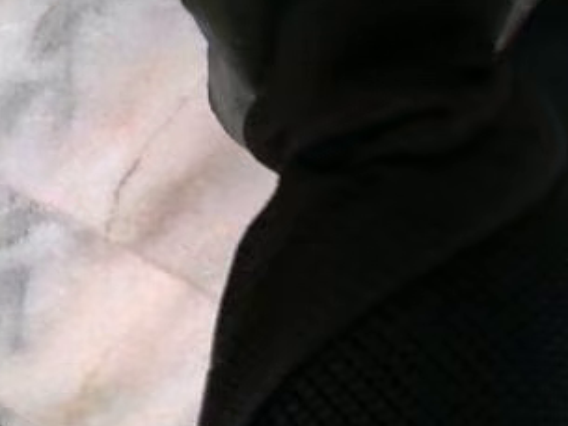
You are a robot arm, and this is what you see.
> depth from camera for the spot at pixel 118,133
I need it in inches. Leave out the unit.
30.7
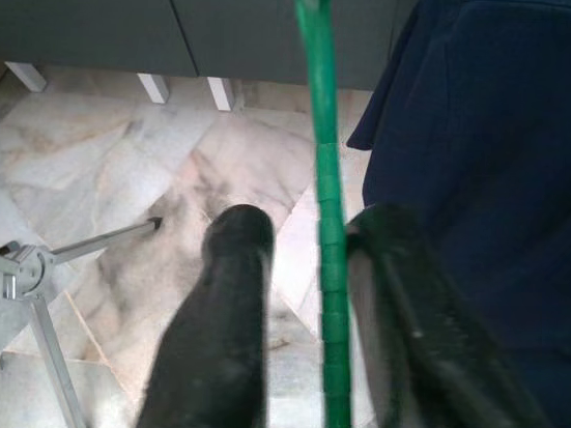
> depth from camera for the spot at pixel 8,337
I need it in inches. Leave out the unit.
33.2
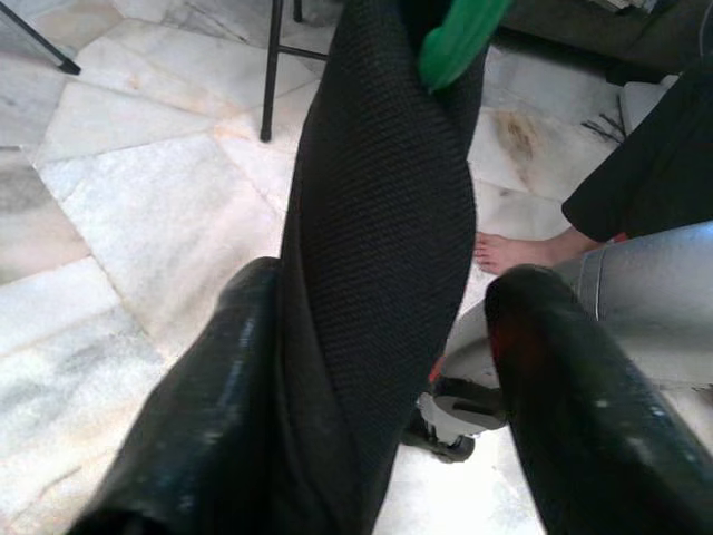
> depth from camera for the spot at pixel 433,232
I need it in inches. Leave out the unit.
2.6
